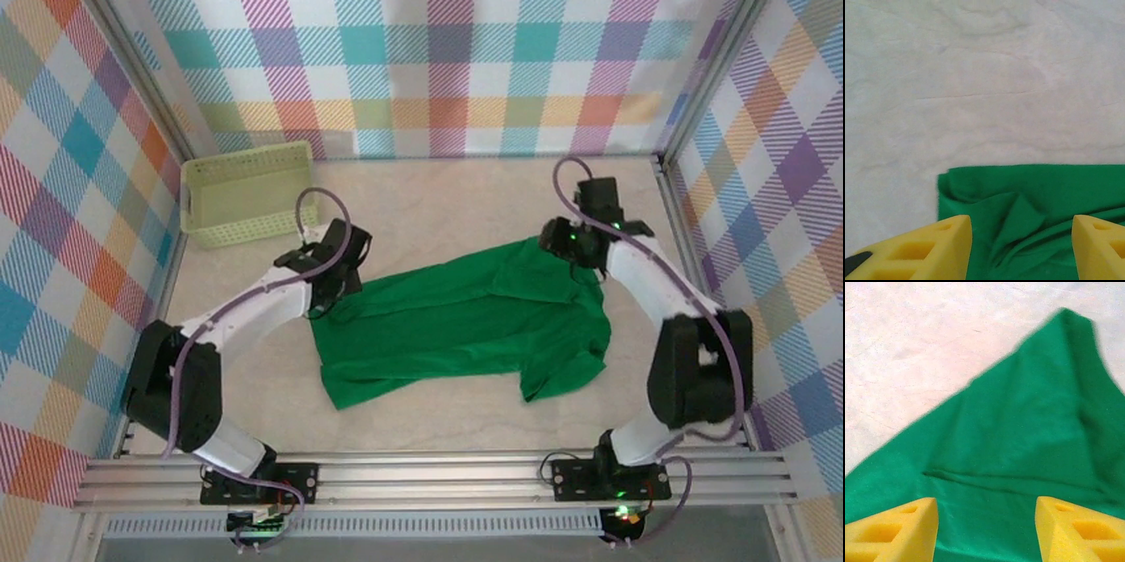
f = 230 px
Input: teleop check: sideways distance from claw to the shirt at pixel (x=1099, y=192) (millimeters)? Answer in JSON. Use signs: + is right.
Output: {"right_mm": 66}
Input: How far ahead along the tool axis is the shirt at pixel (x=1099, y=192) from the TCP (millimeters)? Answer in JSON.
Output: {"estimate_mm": 84}
